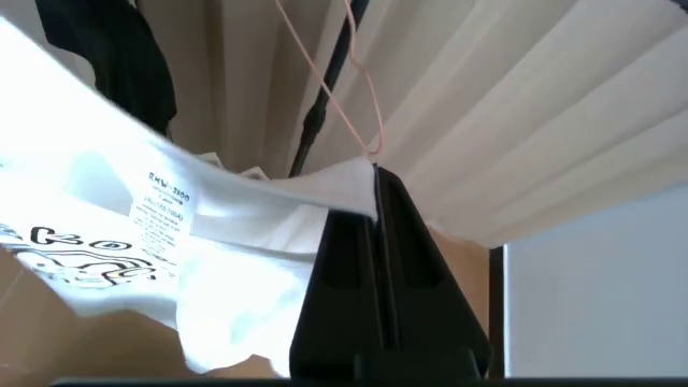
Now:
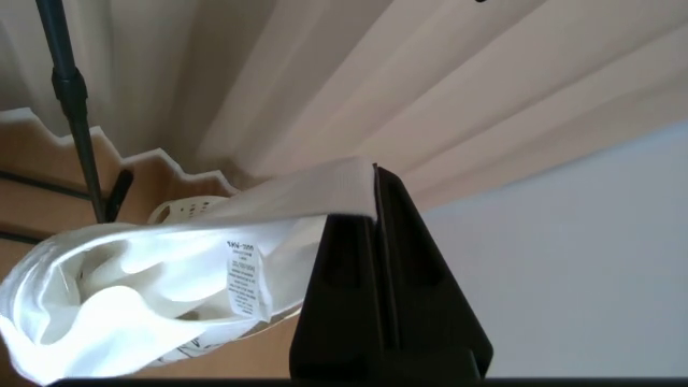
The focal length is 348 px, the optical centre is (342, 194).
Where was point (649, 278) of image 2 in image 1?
out of view
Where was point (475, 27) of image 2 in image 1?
[625, 44]
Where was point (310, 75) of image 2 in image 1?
[456, 105]
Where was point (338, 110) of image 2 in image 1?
[477, 133]
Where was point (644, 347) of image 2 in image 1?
out of view
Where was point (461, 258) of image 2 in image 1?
[606, 273]
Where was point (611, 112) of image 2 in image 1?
out of view
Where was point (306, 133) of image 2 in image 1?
[442, 157]
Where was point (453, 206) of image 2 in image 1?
[588, 221]
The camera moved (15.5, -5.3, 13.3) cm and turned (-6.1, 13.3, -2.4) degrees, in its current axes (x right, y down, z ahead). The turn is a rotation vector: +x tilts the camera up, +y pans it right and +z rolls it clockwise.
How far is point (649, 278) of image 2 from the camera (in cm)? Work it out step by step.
In image 1: out of view, so can't triangulate
Depth by eye ≈ 67.4 cm
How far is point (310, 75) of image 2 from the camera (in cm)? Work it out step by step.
In image 1: (456, 105)
Lens distortion: small
Without the rotation = (456, 105) rotated by (6.1, -13.3, 2.4) degrees = (378, 73)
Shift in x = 378 - 310 = 68 px
Pixels from centre = 378 - 342 = 36 px
Depth = (focal length × move right - pixels from centre × move ahead) / shift = (348 × 15.5 - 36 × 13.3) / 68 = (5394 - 478.8) / 68 = 4915.2 / 68 = 72.3 cm
